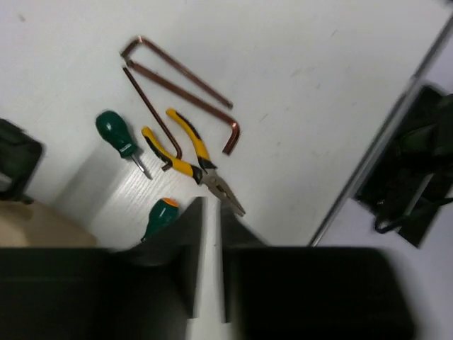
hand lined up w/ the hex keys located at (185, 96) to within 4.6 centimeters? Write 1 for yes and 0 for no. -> 0
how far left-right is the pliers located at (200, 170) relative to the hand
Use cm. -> 2.1 centimeters to the left
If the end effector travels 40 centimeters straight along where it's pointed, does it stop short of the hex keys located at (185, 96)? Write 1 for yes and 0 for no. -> 0
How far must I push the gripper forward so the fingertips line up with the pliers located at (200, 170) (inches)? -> 5.6 inches
